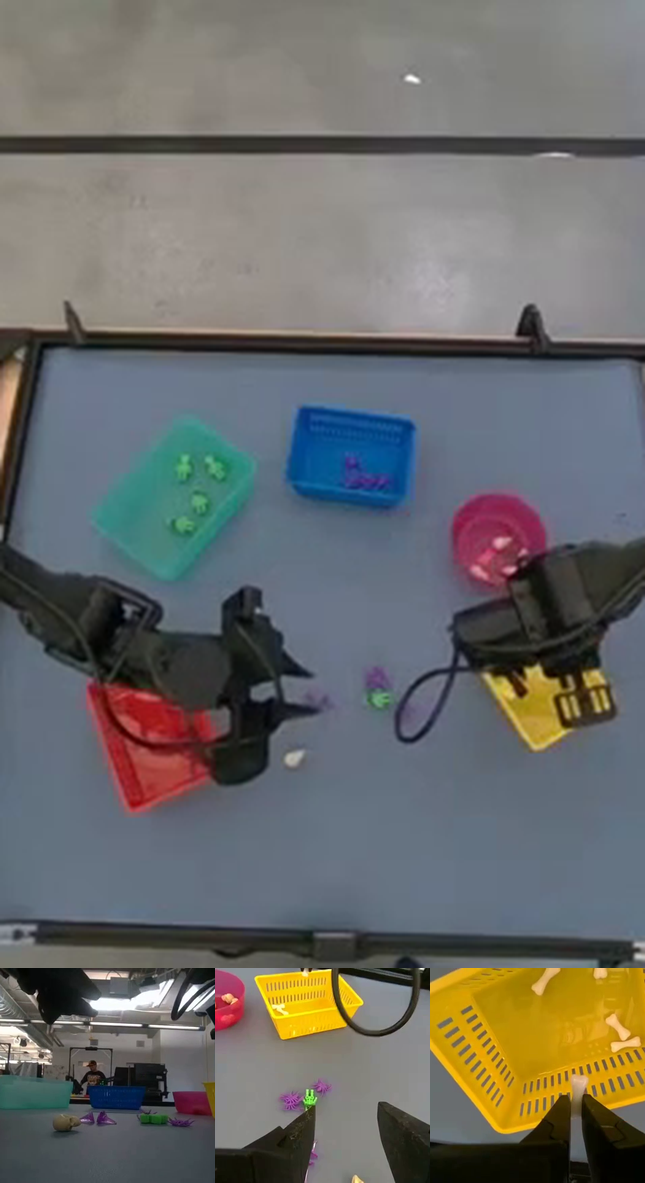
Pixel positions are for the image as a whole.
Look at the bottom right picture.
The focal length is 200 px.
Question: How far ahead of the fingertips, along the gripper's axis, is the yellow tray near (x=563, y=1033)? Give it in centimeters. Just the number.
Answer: 7.2

